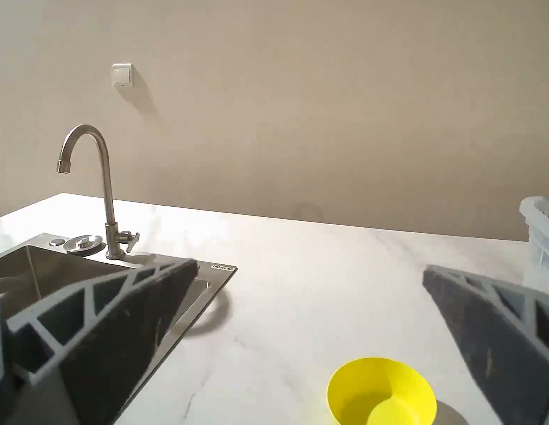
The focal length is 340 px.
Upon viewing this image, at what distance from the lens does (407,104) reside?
989 mm

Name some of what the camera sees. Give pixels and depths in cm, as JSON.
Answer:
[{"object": "curved tap", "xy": [108, 187], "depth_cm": 69.8}, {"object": "steel sink", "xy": [3, 278], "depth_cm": 66.6}]

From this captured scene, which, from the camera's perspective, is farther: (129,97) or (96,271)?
(129,97)

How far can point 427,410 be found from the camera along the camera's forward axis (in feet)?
1.175

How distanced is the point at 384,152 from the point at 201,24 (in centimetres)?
73.4

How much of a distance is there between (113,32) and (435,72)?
1106mm

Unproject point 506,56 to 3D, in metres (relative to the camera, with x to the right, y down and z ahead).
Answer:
(0.680, -0.452, 0.860)

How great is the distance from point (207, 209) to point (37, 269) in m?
0.650

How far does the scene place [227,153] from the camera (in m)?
1.198

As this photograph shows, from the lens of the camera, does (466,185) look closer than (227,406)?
No

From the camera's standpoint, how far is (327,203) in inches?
46.14

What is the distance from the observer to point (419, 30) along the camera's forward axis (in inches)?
35.53

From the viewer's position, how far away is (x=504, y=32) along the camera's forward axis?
2.747 feet

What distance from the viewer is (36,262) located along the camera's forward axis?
73.4cm

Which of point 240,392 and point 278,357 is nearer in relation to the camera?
point 240,392

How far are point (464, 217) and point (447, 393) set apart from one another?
2.635 feet

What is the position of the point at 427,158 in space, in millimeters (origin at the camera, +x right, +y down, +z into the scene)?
(483, -165, 1031)

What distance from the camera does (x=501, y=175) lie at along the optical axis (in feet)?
3.241
